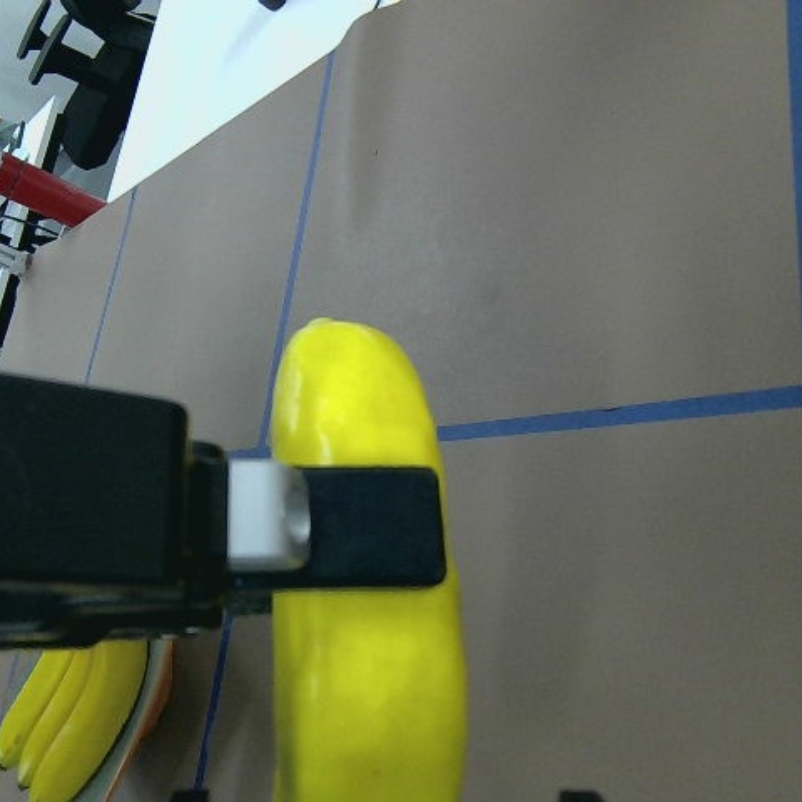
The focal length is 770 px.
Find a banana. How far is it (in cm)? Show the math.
Pixel: (86, 739)
Endpoints: (72, 714), (118, 735)
Apparent size = sqrt((118 - 72)**2 + (735 - 714)**2) = 51 px
Real size ~ 3.7 cm
Depth = focal length * real size / apparent size = 770 * 3.7 / 51 = 55.9 cm
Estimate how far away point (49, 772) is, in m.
0.562
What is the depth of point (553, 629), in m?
0.387
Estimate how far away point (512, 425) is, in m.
0.444
